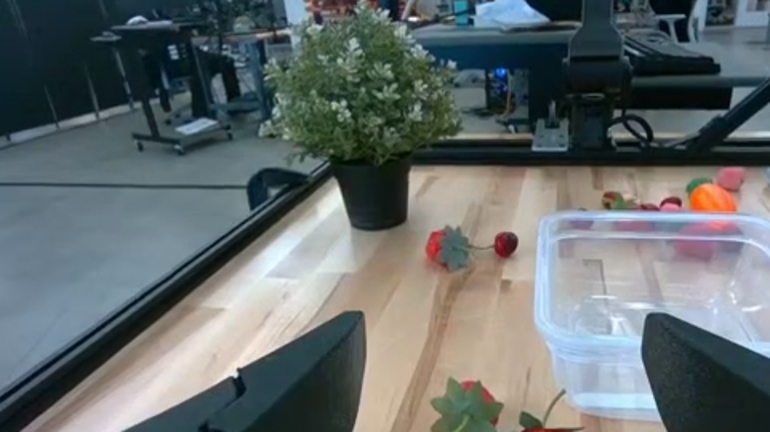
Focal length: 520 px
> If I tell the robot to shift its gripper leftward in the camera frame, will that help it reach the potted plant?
yes
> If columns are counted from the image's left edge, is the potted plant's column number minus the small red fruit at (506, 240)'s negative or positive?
negative
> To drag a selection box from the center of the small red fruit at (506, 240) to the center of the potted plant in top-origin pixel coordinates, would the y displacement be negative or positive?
negative
